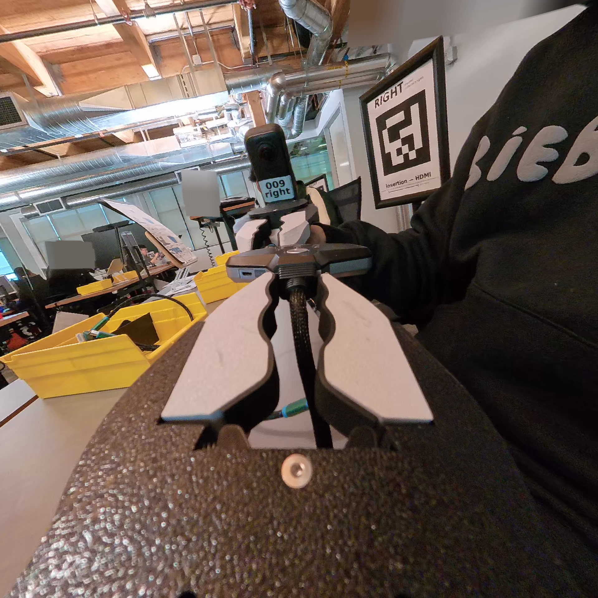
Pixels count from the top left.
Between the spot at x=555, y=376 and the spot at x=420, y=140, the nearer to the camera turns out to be the spot at x=555, y=376.
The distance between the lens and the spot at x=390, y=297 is 38 cm.
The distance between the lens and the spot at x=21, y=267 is 314 cm.
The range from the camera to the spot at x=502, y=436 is 22 cm.
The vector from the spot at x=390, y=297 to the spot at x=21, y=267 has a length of 458 cm.
